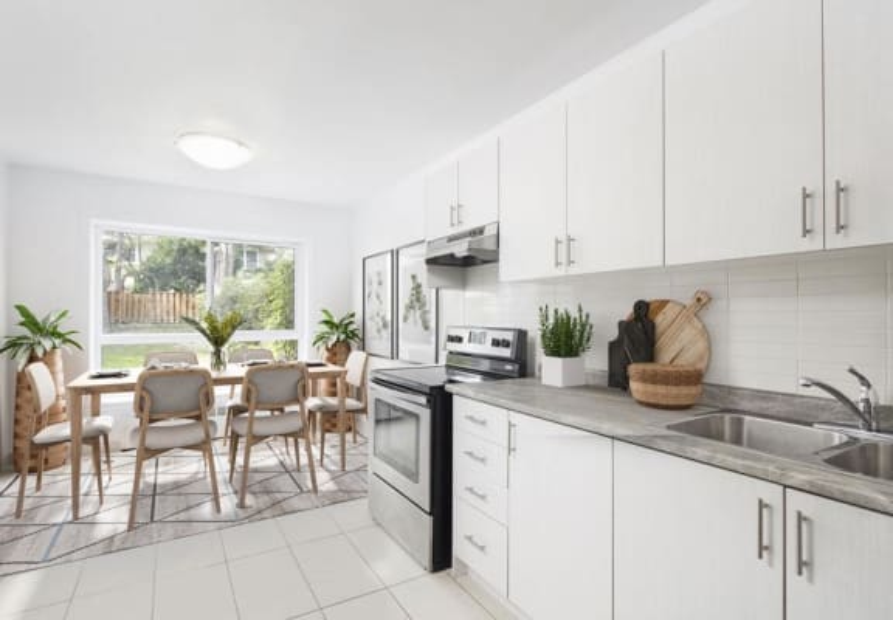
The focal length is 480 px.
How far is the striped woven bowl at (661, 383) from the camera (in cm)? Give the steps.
Edge pixels: (628, 383), (702, 389)
Actual span ≈ 26.6 cm
Span in pixels = √((702 − 628)² + (389 − 383)²) = 74 px
Depth = focal length × actual span ÷ span in pixels = 480 × 26.6 ÷ 74 = 172.5 cm
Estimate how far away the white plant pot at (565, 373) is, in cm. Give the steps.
Edge pixels: (540, 371), (585, 371)
Actual span ≈ 21.7 cm
Span in pixels = 585 − 540 = 45 px
Depth = focal length × actual span ÷ span in pixels = 480 × 21.7 ÷ 45 = 231.5 cm
